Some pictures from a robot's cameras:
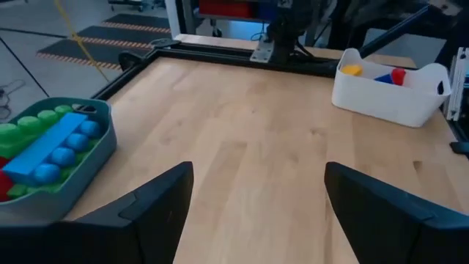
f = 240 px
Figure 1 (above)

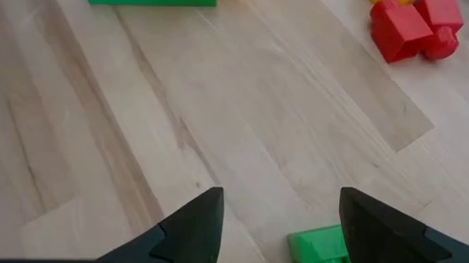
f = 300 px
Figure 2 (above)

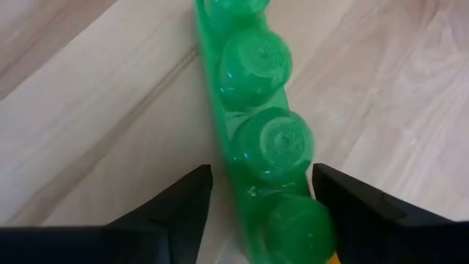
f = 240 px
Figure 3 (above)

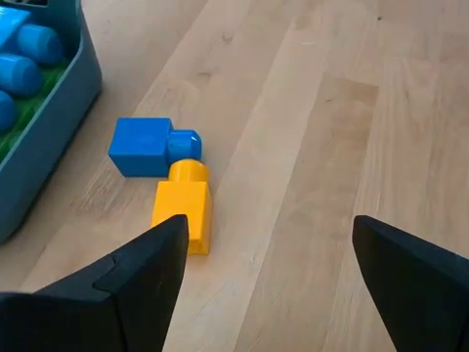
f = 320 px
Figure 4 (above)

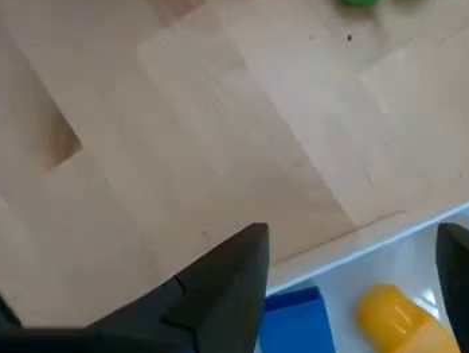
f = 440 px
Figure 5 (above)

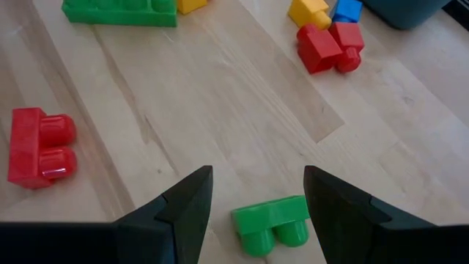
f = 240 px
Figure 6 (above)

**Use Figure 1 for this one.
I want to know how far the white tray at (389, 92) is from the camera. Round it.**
Depth: 17 inches.

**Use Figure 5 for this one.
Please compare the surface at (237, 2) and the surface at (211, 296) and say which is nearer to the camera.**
The surface at (211, 296) is closest.

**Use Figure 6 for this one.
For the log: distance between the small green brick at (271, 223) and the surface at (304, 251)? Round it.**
Somewhere around 2 inches.

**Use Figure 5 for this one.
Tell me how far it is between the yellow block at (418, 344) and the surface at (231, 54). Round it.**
Roughly 7 inches in a straight line.

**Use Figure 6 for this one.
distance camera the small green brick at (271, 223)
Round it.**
8 inches, roughly.

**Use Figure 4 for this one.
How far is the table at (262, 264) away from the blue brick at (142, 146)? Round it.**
That's roughly 4 inches.

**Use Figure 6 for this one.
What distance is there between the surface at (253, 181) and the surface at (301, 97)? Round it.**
Somewhere around 5 inches.

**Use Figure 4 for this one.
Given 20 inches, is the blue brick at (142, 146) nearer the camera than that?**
Yes

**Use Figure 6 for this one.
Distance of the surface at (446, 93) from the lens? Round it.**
The camera is 12 inches from the surface at (446, 93).

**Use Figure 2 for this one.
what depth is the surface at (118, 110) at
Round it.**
About 10 inches from the camera.

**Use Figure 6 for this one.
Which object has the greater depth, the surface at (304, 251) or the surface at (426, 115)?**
Looks like the surface at (426, 115).

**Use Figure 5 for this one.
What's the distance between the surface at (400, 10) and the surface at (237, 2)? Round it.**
Best guess: 4 inches.

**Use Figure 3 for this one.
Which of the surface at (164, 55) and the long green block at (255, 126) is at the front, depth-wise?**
The long green block at (255, 126).

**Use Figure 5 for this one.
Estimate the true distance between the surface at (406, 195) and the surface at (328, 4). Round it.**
Straight line: 4 inches.

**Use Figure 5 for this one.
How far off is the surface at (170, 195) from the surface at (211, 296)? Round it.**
Around 7 inches, point to point.

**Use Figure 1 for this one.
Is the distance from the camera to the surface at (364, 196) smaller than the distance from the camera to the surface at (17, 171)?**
Yes

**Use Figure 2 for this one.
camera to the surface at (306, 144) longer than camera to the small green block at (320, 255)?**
Yes

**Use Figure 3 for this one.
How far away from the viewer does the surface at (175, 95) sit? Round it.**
I'd say 4 inches.

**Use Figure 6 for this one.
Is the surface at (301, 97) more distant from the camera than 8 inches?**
Yes

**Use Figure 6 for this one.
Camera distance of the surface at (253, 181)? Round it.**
Roughly 9 inches.

